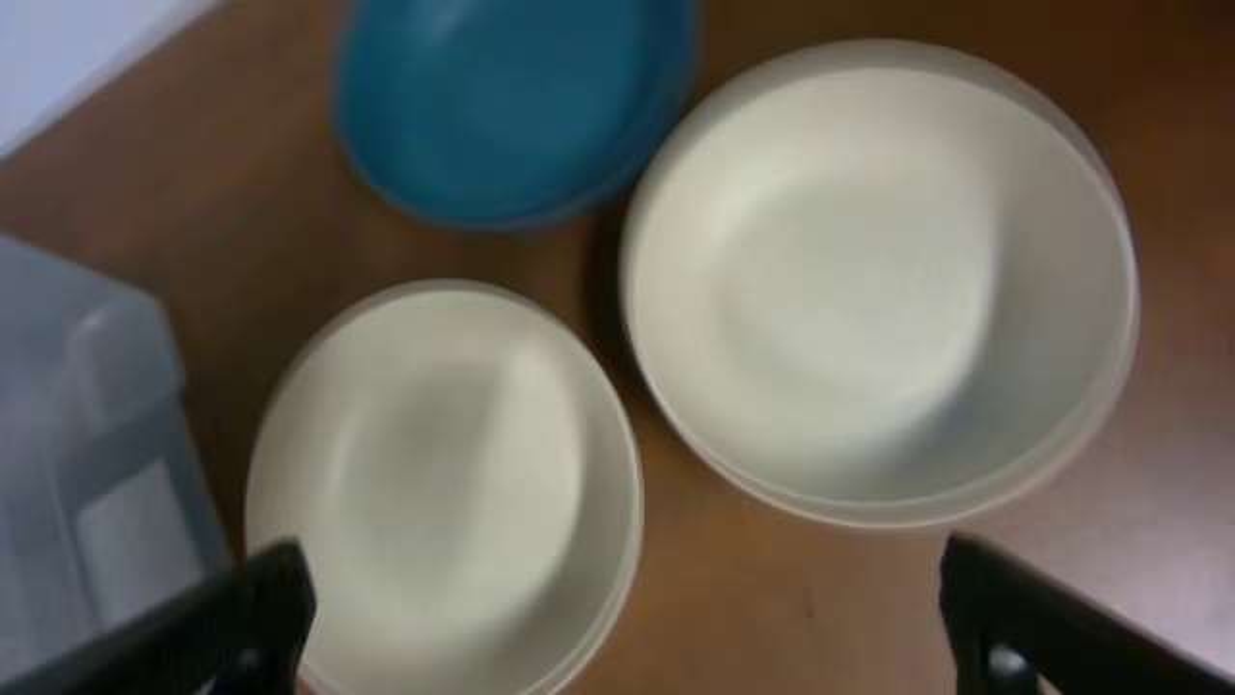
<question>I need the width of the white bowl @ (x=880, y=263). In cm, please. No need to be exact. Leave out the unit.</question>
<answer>21</answer>
